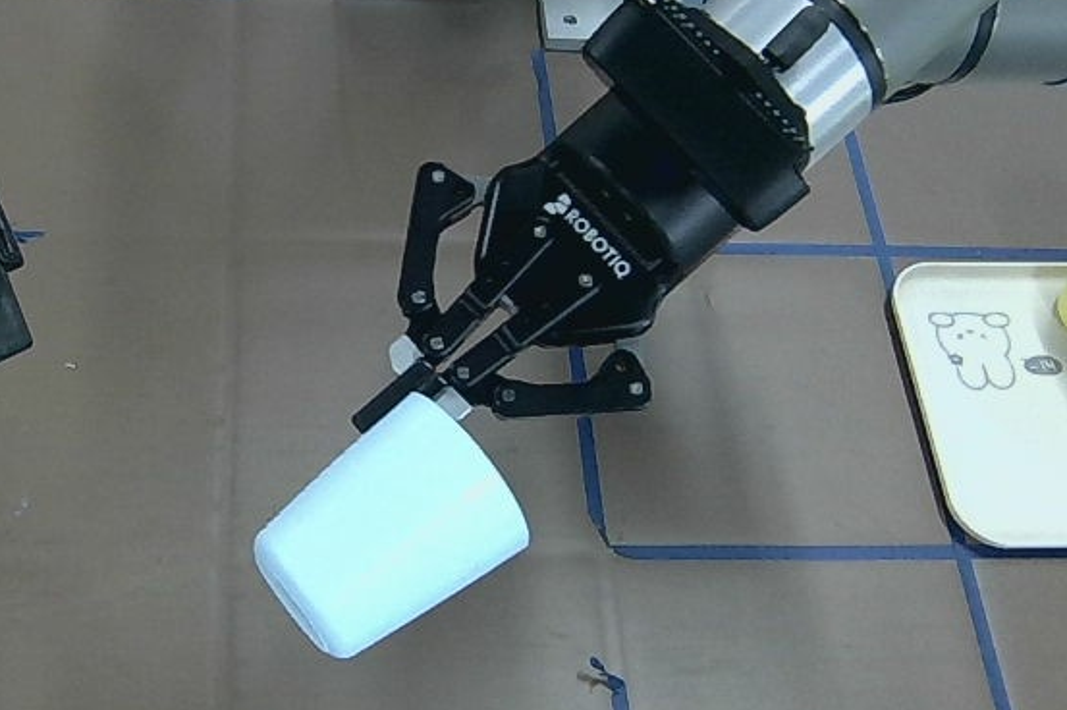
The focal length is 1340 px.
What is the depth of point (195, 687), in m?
0.807
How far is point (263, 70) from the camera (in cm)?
105.1
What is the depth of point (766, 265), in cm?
98.7
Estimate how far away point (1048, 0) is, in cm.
60.2
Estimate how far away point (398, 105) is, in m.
1.040
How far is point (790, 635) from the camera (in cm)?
84.2
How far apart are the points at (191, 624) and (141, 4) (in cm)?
51.8
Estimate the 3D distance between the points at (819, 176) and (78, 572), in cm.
62.9
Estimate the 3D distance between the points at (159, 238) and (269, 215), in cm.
8.2
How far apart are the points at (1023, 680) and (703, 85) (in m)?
0.577
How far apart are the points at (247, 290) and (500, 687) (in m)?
0.325
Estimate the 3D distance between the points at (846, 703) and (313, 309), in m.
0.427
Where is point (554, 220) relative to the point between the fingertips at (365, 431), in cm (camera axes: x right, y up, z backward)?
7.3, 8.1, 0.7
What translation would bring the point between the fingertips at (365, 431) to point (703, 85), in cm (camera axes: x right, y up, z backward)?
10.9, 11.8, 8.4
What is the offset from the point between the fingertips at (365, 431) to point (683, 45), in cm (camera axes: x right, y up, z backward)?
10.3, 13.2, 8.3
